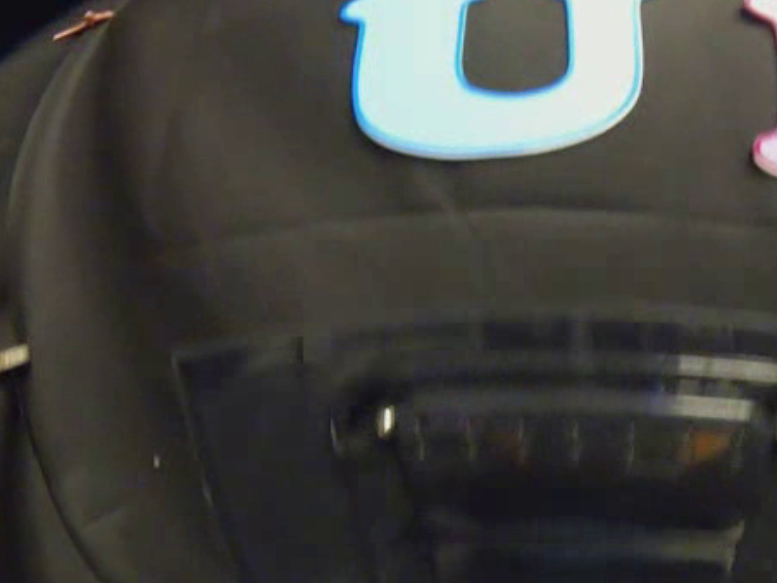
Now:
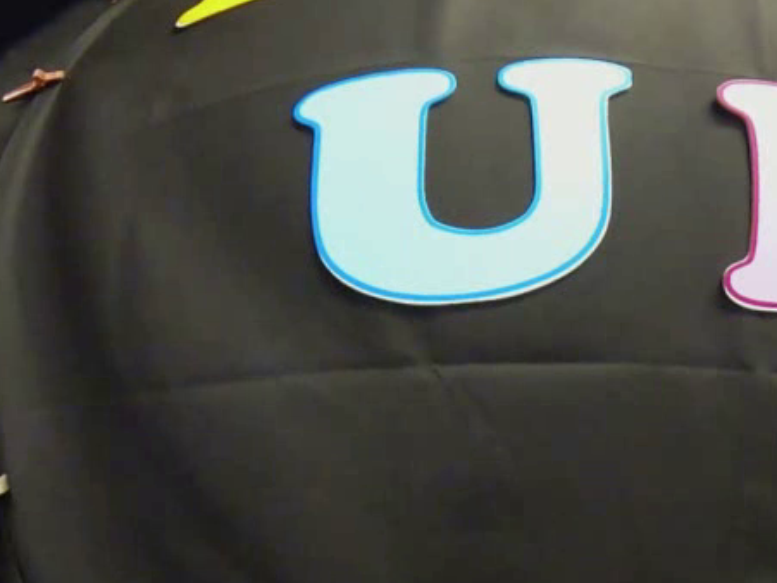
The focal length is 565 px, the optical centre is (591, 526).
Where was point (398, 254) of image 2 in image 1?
[433, 115]
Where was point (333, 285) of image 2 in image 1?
[367, 145]
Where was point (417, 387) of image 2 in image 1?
[444, 233]
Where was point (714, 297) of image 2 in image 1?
[743, 163]
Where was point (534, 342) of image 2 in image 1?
[564, 193]
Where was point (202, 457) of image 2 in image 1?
[224, 310]
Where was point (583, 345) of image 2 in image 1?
[612, 198]
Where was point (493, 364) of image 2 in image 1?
[521, 213]
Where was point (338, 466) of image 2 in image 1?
[359, 312]
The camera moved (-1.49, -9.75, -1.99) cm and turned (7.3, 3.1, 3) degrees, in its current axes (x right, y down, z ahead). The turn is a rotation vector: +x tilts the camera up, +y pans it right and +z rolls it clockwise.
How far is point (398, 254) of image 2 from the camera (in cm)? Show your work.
Same point in image 1: (433, 115)
Lens distortion: too large to triangulate
Estimated depth ≈ 43.9 cm
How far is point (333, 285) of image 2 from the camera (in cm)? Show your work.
Same point in image 1: (367, 145)
Lens distortion: too large to triangulate
Estimated depth ≈ 44.2 cm
